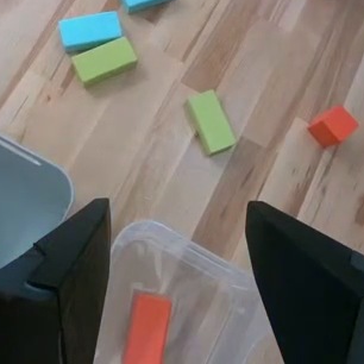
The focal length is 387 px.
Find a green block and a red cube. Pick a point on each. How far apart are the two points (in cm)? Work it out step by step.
Green block: pixel (103, 60), depth ≈ 38.5 cm
Red cube: pixel (331, 124), depth ≈ 38.7 cm
Offset in the image plane ≈ 23.8 cm
Depth offset = 38.7 − 38.5 = 0.2 cm
Distance = √(offset in the image plane² + depth offset²) = √(23.8² + 0.2²) = 23.8 cm
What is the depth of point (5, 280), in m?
0.06
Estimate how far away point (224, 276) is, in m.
0.37
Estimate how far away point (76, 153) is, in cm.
37.7
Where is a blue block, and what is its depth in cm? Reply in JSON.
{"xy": [91, 29], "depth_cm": 39.0}
